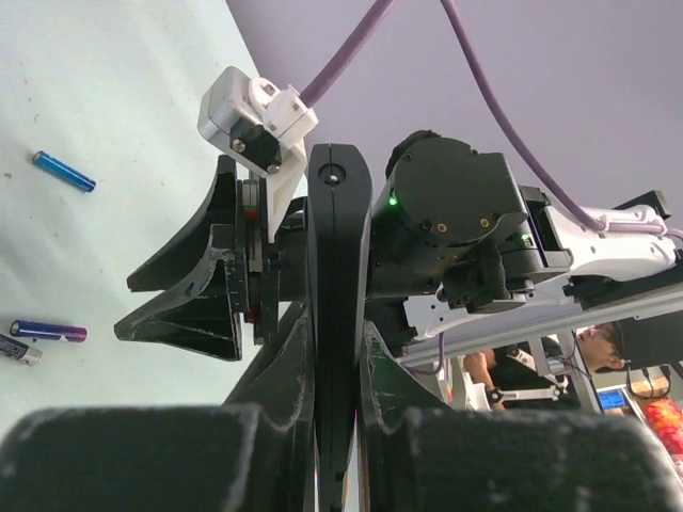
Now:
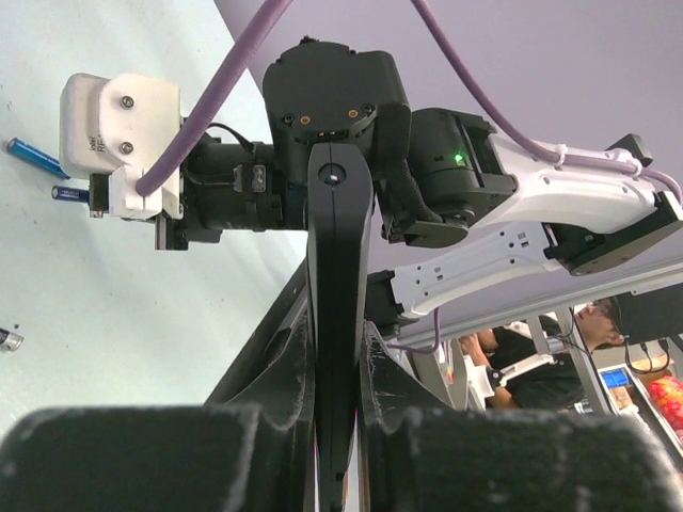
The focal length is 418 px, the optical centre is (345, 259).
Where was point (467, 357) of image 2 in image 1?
[467, 374]
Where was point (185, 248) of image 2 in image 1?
moved
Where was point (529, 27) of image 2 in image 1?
[543, 53]
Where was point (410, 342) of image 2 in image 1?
[414, 358]
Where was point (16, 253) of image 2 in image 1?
[37, 266]
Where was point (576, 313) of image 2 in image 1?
[578, 335]
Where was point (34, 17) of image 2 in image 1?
[64, 32]
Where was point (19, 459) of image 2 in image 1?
on the gripper
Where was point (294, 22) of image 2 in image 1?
[310, 39]
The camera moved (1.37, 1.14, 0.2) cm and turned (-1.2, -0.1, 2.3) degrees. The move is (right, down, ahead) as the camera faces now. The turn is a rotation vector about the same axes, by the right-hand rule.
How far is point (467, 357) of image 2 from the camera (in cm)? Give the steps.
In image 1: (467, 374)
Lens distortion: small
With the camera's turn undone = (467, 374) rotated by (1.2, 0.1, -2.3) degrees = (471, 360)
Shift in x = 471 - 467 = 4 px, too small to triangulate
Estimated depth ≈ 152.2 cm
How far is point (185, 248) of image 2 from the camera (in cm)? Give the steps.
In image 1: it moved, so can't triangulate
Estimated depth ≈ 24.7 cm
